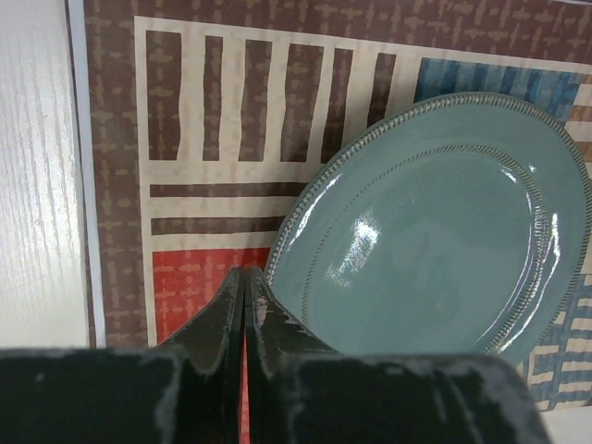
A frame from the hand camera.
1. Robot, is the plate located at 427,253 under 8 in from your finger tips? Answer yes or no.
Yes.
